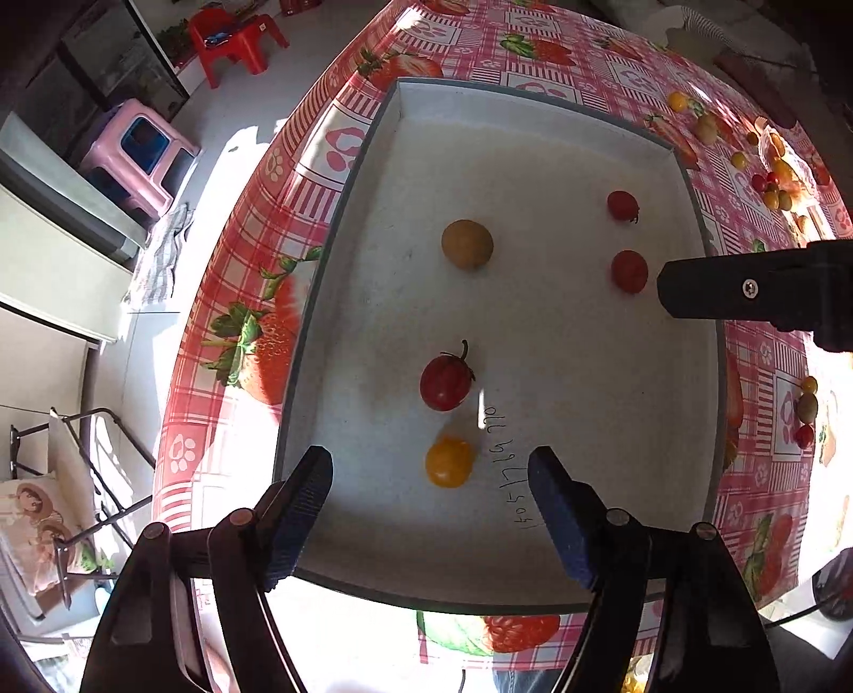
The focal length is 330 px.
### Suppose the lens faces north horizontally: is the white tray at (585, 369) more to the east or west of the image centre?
east

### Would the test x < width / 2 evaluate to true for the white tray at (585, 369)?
no

